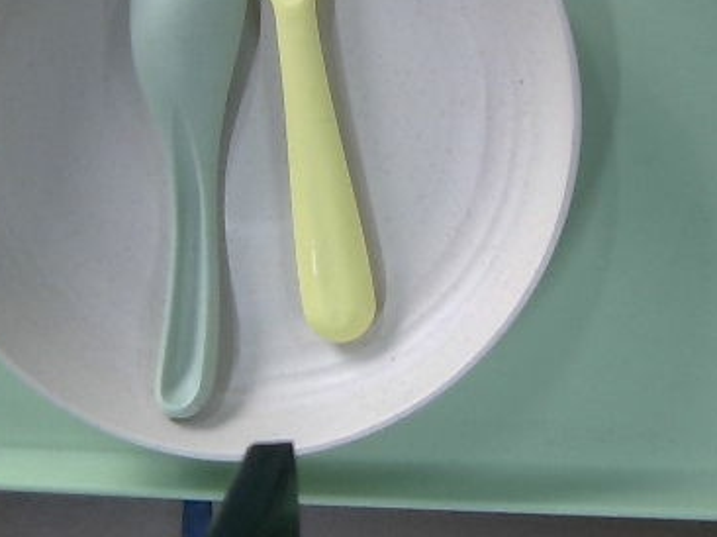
The straight-line distance between the gripper tips and the plate seen at (34, 163) is 0.19 m.
